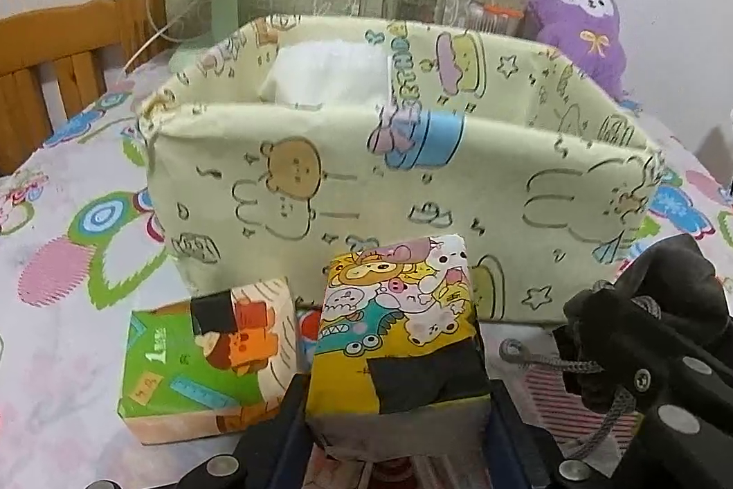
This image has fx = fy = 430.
Input: Suppose the robot wants the purple plush dead centre in its view. Should it rotate the camera right or left?
(1) right
(2) left
Output: 1
Input: With pixel x growing to the right, is the x of the cartoon tissue pack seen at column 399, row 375 minus the x of the purple plush positive or negative?
(1) positive
(2) negative
Output: 2
